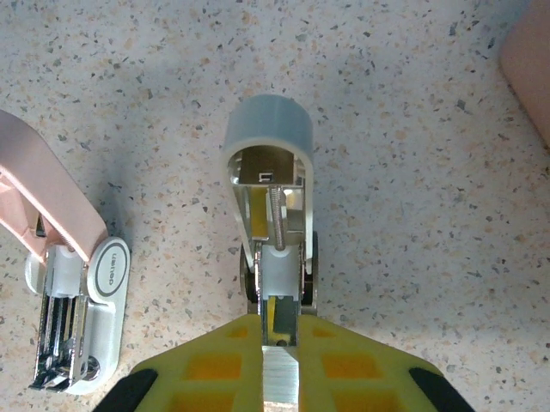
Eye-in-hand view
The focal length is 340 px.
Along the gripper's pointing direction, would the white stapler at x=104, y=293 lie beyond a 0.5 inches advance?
Yep
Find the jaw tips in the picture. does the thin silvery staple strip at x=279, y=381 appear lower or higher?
The thin silvery staple strip at x=279, y=381 is lower in the picture.
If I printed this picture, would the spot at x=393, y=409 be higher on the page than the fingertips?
Nope.
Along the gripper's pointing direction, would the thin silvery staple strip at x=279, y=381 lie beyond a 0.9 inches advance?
Nope
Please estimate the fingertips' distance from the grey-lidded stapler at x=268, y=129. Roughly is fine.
Estimated at 2 inches.
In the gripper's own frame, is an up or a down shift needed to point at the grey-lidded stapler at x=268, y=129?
To aim directly at the grey-lidded stapler at x=268, y=129, the end effector must shift, in its own frame, up.
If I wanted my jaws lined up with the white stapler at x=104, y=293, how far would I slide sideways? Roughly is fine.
3 inches left to line up with the white stapler at x=104, y=293.
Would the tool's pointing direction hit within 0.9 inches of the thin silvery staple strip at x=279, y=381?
Nope
